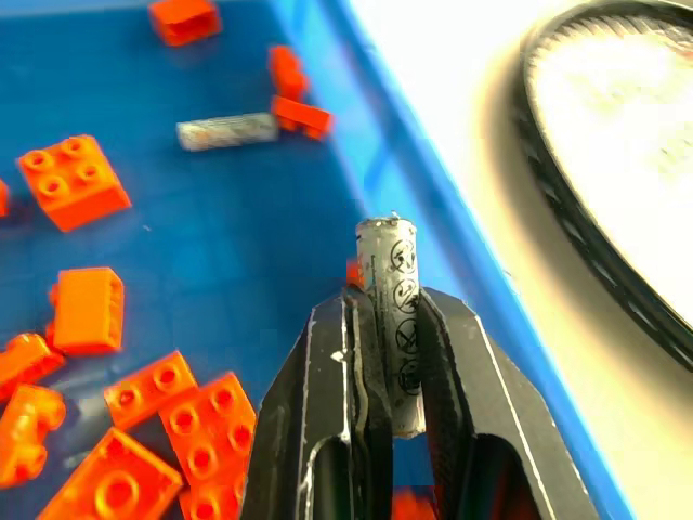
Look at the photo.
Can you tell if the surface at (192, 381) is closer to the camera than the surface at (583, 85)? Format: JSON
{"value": true}
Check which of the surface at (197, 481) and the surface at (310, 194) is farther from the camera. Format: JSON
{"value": "surface at (310, 194)"}
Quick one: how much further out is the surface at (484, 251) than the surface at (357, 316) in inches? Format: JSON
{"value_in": 2.6}
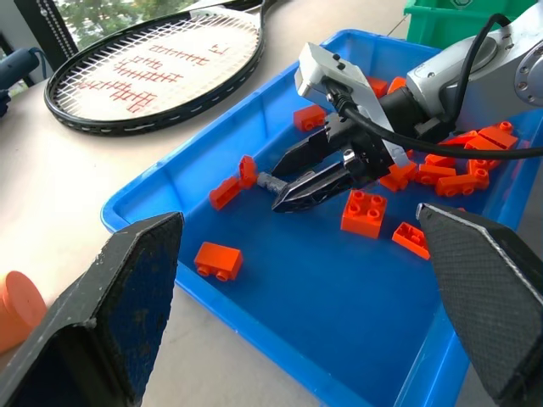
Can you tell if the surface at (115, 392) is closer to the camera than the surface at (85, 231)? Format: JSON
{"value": true}
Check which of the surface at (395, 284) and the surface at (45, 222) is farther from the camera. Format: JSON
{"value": "surface at (45, 222)"}
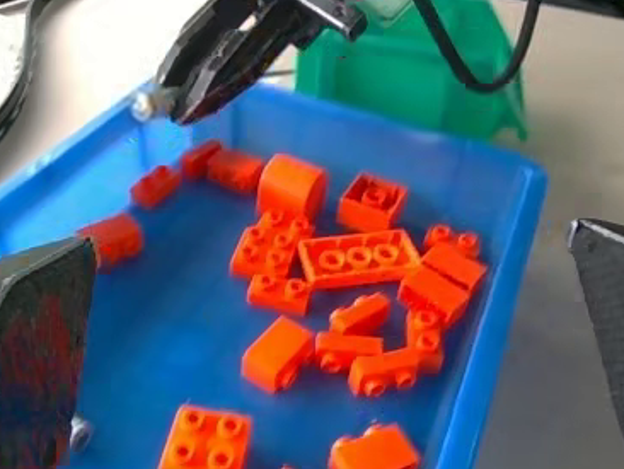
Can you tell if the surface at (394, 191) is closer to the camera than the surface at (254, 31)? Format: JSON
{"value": false}
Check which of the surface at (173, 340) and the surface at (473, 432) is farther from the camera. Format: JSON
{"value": "surface at (173, 340)"}
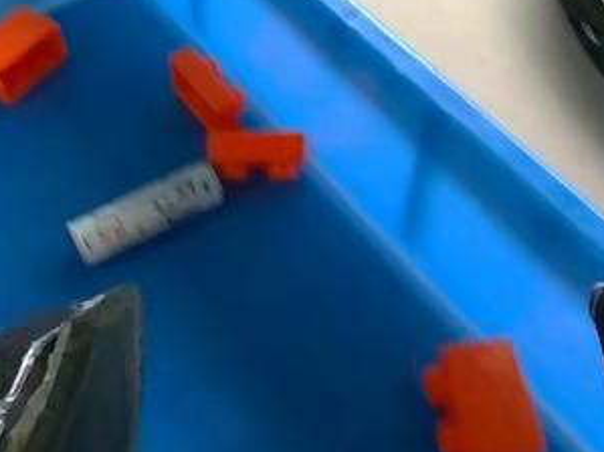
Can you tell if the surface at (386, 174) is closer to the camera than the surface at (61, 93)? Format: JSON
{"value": true}
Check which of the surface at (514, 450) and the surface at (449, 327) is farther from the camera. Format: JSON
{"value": "surface at (449, 327)"}
